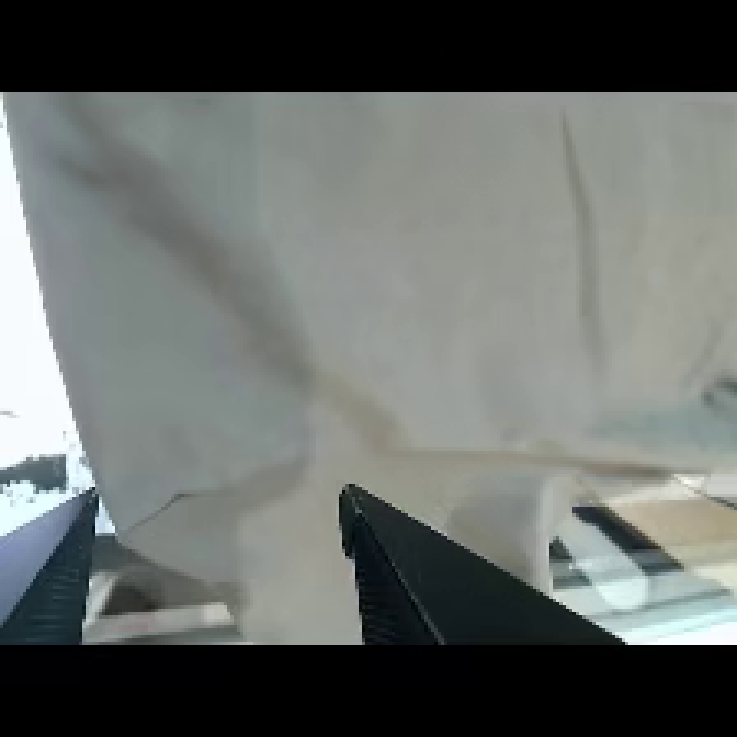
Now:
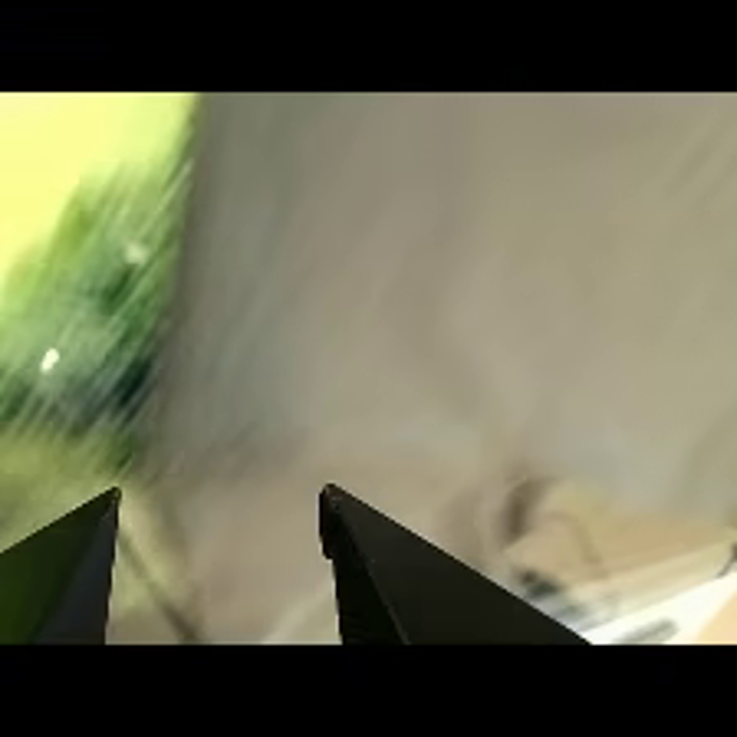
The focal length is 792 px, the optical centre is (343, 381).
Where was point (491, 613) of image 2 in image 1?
on the gripper
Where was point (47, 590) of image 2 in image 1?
on the gripper
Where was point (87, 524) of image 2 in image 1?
on the gripper
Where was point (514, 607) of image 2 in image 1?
on the gripper
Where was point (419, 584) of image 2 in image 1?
on the gripper
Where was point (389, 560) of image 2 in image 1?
on the gripper
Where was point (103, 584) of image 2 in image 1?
on the gripper
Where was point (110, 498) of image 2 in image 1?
on the gripper
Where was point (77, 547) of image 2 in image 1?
on the gripper
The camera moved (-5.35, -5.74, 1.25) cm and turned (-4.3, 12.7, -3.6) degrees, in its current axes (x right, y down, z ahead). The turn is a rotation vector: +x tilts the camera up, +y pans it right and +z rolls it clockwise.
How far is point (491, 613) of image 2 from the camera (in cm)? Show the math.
Same point in image 1: it moves with the camera, so can't triangulate
Depth by eye ≈ 10.7 cm
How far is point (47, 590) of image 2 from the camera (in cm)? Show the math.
Same point in image 1: it moves with the camera, so can't triangulate
Depth by eye ≈ 11.4 cm
